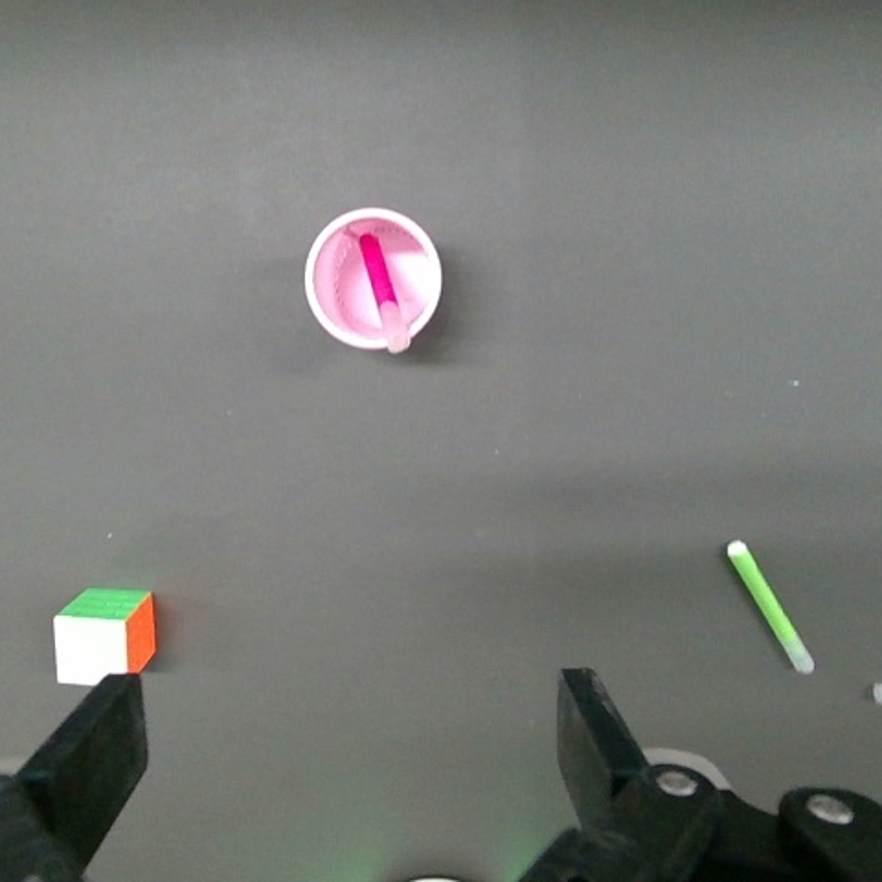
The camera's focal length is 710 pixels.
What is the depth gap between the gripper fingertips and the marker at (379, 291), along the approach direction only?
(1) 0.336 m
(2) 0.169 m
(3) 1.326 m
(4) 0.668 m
(1)
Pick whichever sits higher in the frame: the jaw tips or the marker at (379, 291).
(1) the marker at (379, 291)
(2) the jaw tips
(1)
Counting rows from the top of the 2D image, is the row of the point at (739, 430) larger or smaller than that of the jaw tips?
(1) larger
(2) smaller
(2)
